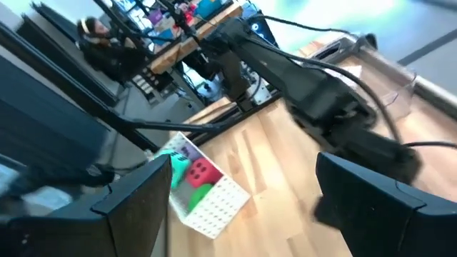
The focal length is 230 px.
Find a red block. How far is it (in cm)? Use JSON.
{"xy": [203, 174], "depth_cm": 60.0}
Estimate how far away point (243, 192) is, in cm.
57.4
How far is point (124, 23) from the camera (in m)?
1.632
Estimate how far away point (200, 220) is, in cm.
52.4
